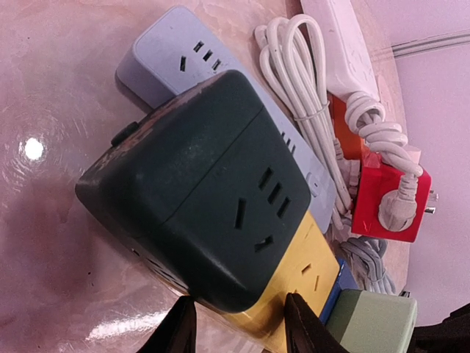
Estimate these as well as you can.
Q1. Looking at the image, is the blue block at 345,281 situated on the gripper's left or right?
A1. right

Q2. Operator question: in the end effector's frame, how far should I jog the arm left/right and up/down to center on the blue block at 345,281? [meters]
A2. right: 0.062; down: 0.024

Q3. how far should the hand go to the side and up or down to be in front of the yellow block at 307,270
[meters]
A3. right: 0.030; up: 0.004

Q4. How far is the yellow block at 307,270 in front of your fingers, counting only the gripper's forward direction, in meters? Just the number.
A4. 0.015

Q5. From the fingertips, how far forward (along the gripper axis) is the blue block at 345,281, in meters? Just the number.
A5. 0.029

